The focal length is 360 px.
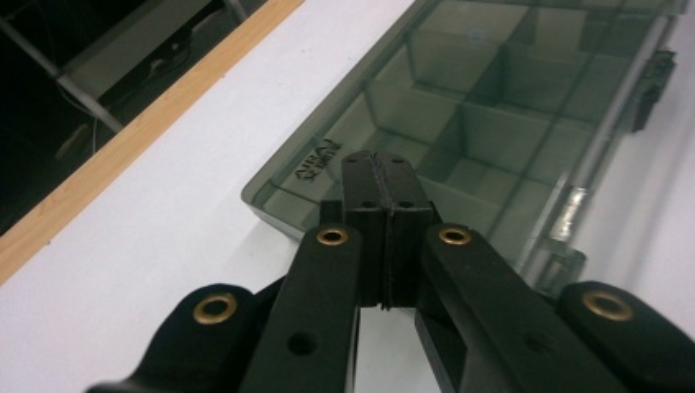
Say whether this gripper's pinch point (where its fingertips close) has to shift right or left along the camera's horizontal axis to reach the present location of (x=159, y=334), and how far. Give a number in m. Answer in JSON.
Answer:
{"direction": "left", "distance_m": 0.039}

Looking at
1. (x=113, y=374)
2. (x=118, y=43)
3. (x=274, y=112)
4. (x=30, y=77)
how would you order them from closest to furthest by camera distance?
1. (x=113, y=374)
2. (x=274, y=112)
3. (x=30, y=77)
4. (x=118, y=43)

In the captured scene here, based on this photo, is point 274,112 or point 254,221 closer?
point 254,221

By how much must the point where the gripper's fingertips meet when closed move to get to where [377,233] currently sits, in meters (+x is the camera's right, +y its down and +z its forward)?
(-0.002, 0.007, -0.024)

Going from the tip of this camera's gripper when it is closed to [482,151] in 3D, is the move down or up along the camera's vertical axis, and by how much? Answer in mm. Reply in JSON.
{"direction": "up", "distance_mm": 27}

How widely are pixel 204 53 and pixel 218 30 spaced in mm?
213

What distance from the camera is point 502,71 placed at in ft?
0.66

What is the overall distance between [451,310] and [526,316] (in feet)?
0.04

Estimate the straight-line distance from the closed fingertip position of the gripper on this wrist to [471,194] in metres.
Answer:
0.10

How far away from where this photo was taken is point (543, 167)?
0.18 metres

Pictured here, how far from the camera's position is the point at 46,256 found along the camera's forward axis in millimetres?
268

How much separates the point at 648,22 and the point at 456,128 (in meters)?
0.10

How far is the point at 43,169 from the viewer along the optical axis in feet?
4.09

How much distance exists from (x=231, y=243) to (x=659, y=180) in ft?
0.76

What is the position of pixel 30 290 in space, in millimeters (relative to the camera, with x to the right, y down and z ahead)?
(-227, 67, 253)

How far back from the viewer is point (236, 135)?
0.932 feet

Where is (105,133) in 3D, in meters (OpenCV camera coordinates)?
(-1.087, -0.286, 1.587)

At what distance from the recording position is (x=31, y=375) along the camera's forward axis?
0.691ft

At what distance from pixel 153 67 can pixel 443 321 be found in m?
2.22

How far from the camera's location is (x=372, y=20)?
0.32 meters

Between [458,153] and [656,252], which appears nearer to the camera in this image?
[656,252]

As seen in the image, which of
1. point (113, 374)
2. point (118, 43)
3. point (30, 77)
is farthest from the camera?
point (118, 43)

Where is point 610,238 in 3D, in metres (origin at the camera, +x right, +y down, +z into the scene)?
(0.120, 0.019, 0.161)

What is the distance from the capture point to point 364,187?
96 millimetres

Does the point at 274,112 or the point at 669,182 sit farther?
the point at 274,112

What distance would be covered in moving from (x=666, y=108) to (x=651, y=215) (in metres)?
0.07

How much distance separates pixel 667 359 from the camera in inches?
1.99
